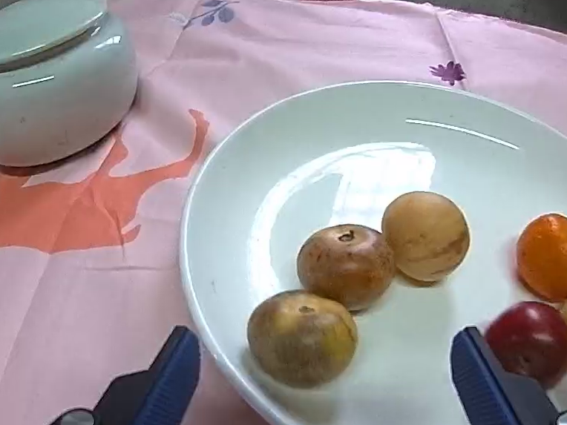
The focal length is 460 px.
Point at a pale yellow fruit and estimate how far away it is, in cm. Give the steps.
Position in the image: (424, 227)
Opposite edges: (409, 193), (445, 275)
Size in pixels = √((445 - 409)² + (275 - 193)²) = 90 px
True size ≈ 4.0 cm
Depth = focal length · true size / size in pixels = 460 · 4.0 / 90 = 20.4 cm
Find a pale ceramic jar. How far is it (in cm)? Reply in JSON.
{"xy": [45, 76], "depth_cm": 21.8}
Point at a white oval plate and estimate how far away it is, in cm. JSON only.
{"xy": [325, 156], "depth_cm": 26.7}
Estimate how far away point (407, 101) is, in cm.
29.3
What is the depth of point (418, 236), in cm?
19.4
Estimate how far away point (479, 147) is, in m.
0.285
